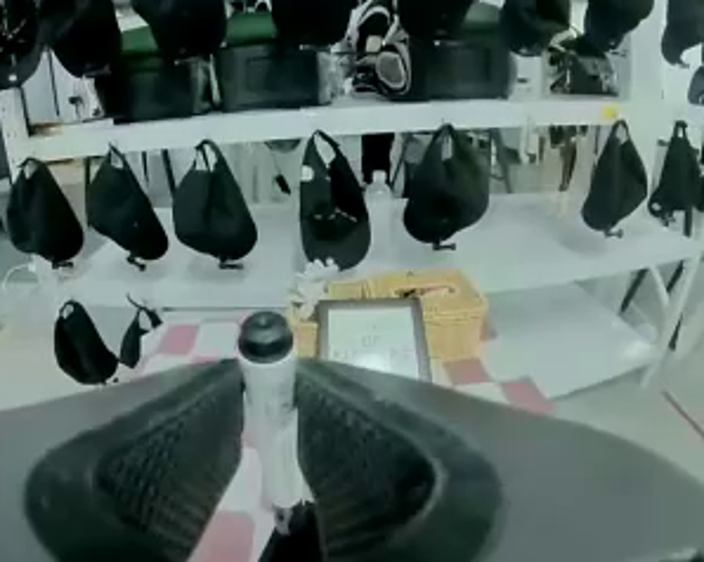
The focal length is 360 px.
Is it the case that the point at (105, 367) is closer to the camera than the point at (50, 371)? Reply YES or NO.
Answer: YES
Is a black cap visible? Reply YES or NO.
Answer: YES
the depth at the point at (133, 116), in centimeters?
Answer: Looks like 68.4 cm.
